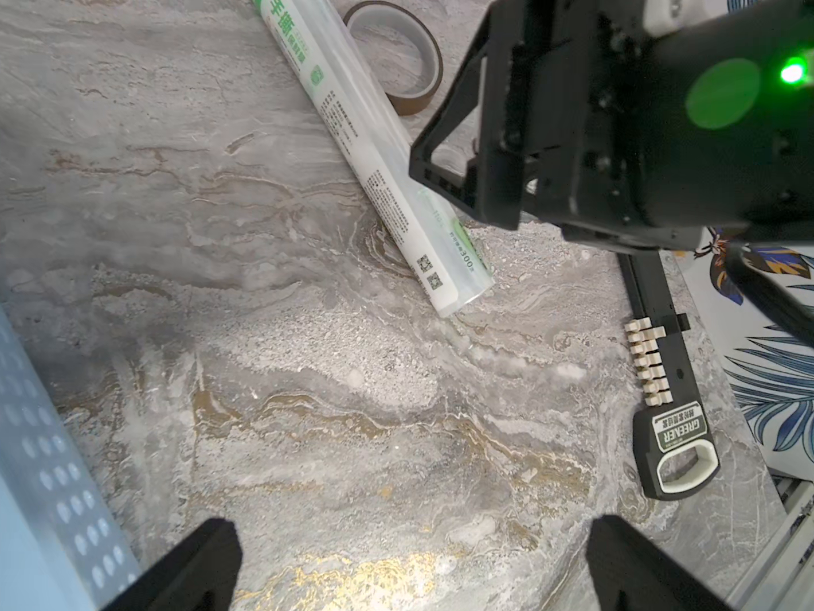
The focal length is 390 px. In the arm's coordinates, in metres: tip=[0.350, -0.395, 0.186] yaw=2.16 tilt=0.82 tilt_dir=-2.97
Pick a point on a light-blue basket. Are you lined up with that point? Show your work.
Light-blue basket: pixel (0, 548)
Going straight down, the gripper lands at: (310, 475)
Error right in the image ~ -0.144 m
Error up in the image ~ -0.026 m
Image right, in the arm's axes = (cos(yaw), sin(yaw)) = (cos(2.16), sin(2.16)) = (-0.556, 0.831)
Image up, in the arm's axes = (-sin(yaw), cos(yaw)) = (-0.831, -0.556)
Move = error right * image right + error up * image up = -0.144 * (-0.556, 0.831) + (-0.026) * (-0.831, -0.556) = (0.102, -0.105) m
Target = tip + move = (0.350, -0.395) + (0.102, -0.105) = (0.452, -0.500) m
Distance to move = sqrt(0.102**2 + (-0.105)**2) = 0.146 m
Lined up (within 0.02 m)? 0.146 >= 0.02, so no
